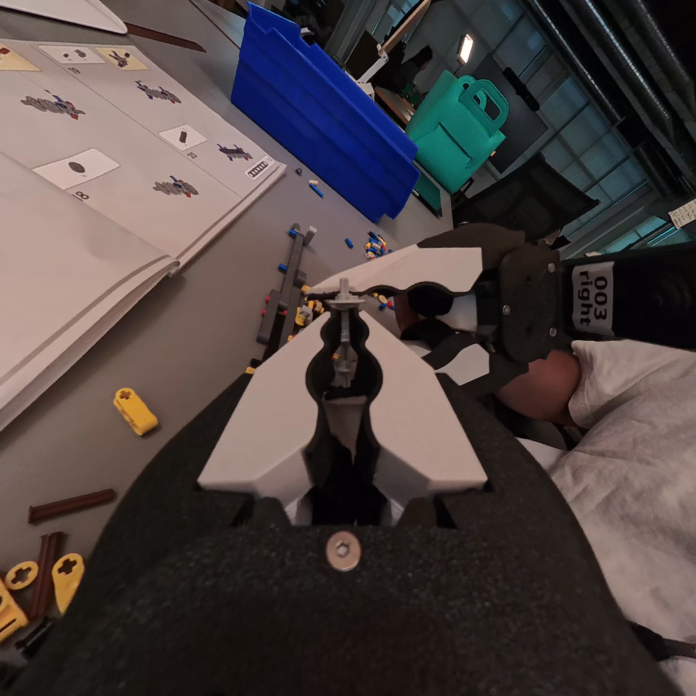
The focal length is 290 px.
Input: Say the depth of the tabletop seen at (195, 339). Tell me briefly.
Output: The z-distance from the camera to the tabletop seen at (195, 339) is 18.5 centimeters.
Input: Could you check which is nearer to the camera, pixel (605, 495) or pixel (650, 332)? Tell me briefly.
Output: Between pixel (605, 495) and pixel (650, 332), the one that comes first in depth is pixel (650, 332).
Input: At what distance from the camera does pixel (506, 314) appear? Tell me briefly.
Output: Looking through the camera, pixel (506, 314) is about 17.4 centimeters away.
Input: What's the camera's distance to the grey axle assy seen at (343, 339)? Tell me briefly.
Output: From the lens, the grey axle assy seen at (343, 339) is about 13.1 centimeters away.
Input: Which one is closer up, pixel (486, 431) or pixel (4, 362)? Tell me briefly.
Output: Between pixel (486, 431) and pixel (4, 362), the one more in the foreground is pixel (486, 431).
